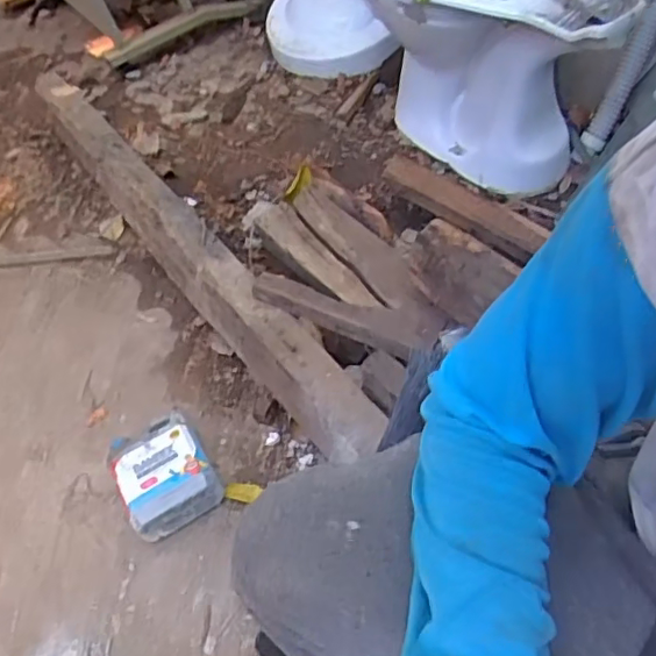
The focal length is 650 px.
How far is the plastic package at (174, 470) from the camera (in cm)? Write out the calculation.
Endpoints: (141, 434), (190, 524)
Actual size ≈ 15.0 cm
Apparent size = √((190 - 141)² + (524 - 434)²) = 102 px
Depth = focal length × actual size / apparent size = 650 × 15.0 / 102 = 95.6 cm
